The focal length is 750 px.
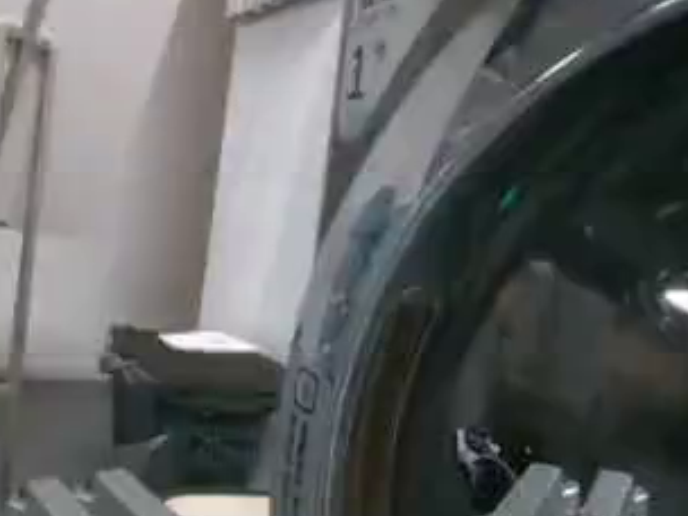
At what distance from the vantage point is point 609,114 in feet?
1.106

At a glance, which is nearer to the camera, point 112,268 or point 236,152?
point 236,152

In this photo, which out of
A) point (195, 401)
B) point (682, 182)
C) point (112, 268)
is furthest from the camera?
point (112, 268)

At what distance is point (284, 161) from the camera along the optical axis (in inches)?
80.63

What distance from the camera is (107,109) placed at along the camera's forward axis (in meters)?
1.647

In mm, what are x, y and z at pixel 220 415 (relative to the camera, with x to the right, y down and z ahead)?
(-313, 394, 1855)

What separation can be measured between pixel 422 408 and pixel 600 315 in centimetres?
10.3

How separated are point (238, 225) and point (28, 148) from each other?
0.780m

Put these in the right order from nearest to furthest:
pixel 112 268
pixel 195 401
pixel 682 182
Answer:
pixel 682 182 → pixel 195 401 → pixel 112 268

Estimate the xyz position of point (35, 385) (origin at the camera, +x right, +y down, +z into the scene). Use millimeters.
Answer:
(-1337, 551, 3124)

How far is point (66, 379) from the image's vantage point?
3.220 metres

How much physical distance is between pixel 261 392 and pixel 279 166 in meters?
0.622

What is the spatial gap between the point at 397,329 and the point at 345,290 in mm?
35

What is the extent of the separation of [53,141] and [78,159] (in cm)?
8.4

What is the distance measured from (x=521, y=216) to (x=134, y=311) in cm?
311.9

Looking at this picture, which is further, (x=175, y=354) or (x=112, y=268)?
(x=112, y=268)

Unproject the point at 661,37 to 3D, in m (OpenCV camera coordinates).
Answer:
(0.121, -0.084, 0.297)

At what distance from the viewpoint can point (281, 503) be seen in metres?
0.434

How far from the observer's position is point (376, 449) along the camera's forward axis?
0.402 metres

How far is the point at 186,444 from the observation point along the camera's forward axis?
1829 mm

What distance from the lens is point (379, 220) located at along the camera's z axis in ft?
1.260

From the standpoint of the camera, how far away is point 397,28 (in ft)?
1.495

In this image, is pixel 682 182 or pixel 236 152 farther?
pixel 236 152
